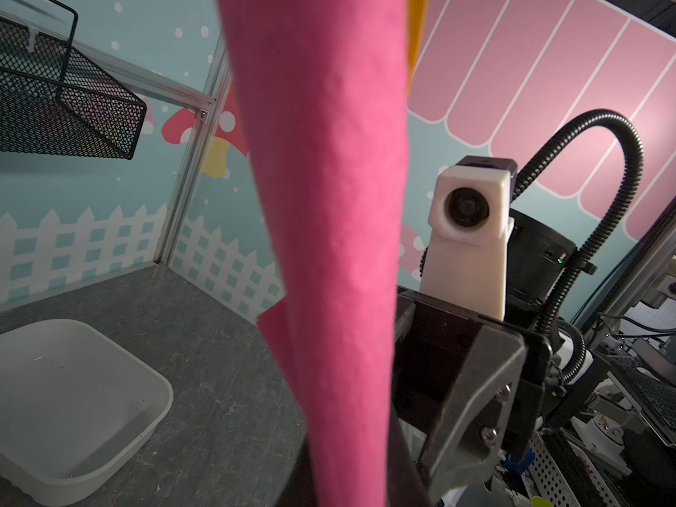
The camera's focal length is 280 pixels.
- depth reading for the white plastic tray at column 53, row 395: 45.4cm
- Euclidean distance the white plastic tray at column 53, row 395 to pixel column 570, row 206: 96.6cm
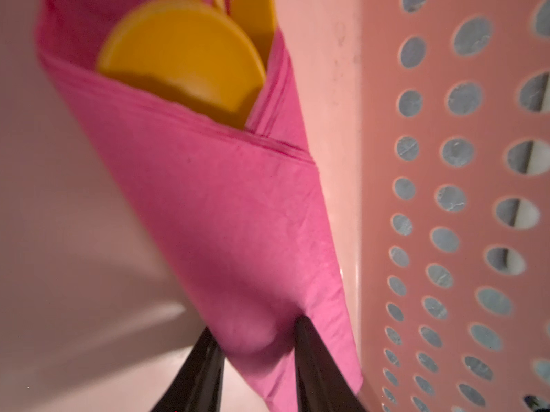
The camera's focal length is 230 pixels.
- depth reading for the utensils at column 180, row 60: 4.8cm
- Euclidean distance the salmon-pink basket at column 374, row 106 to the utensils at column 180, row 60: 7.5cm
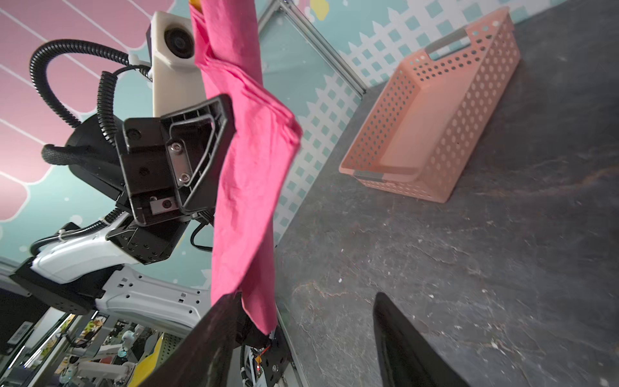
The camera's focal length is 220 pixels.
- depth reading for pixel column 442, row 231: 31.2cm
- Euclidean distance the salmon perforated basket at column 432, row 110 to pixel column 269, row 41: 56.5cm
